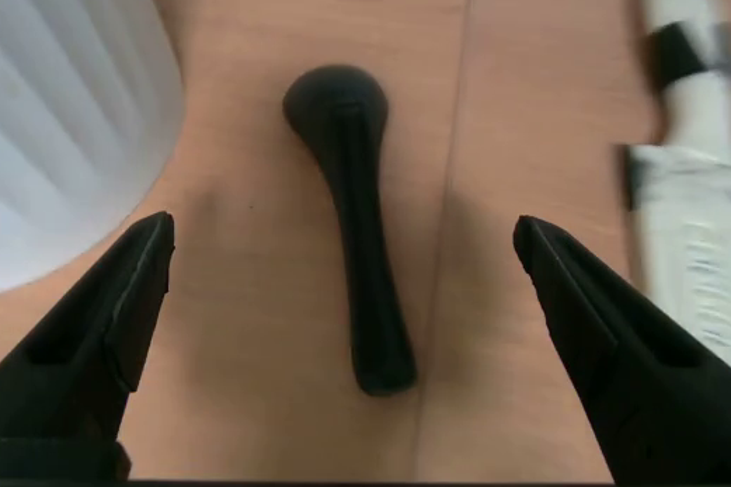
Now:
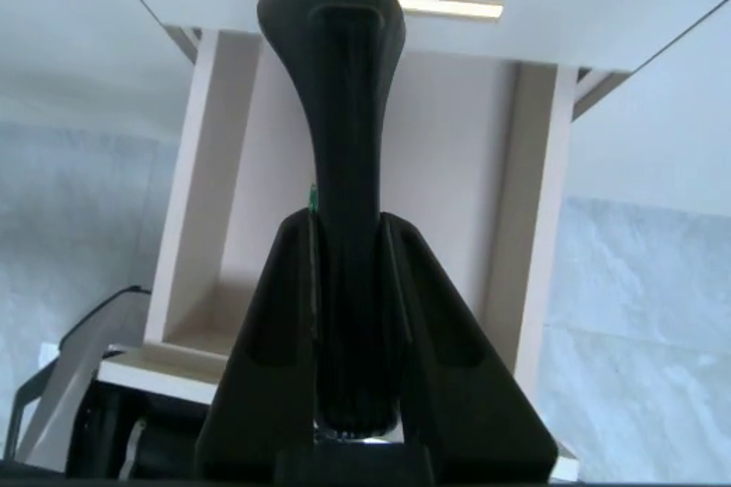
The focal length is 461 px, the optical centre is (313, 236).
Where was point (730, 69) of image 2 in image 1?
out of view
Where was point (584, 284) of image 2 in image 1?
out of view
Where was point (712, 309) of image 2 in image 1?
out of view
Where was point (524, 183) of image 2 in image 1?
out of view
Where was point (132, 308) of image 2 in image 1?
out of view
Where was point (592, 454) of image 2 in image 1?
out of view
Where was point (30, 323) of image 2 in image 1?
out of view
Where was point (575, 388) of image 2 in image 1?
out of view
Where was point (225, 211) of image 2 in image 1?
out of view
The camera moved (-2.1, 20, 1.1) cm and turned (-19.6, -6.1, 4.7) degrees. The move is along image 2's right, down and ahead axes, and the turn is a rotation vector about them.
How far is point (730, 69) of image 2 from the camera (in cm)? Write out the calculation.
Same point in image 1: out of view, so can't triangulate
Estimated depth ≈ 39.1 cm
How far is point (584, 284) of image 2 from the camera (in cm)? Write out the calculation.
Same point in image 1: out of view, so can't triangulate
Estimated depth ≈ 89.6 cm
